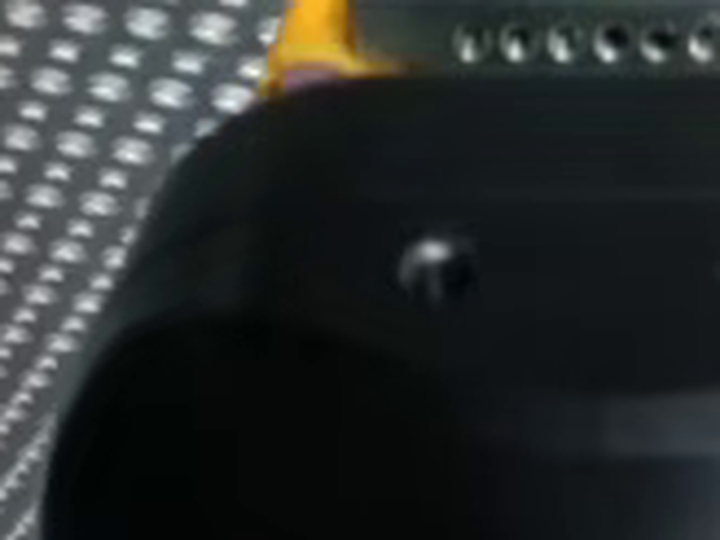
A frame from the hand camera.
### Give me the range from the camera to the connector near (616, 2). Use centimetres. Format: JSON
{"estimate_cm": 11.4}

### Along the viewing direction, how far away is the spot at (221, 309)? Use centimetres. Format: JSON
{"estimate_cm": 7.7}

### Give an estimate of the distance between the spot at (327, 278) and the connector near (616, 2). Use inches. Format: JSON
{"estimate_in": 2.0}

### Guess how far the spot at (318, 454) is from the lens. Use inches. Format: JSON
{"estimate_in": 2.8}

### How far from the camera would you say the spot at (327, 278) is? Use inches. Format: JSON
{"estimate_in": 3.0}

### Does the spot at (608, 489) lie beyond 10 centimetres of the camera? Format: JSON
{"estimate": false}

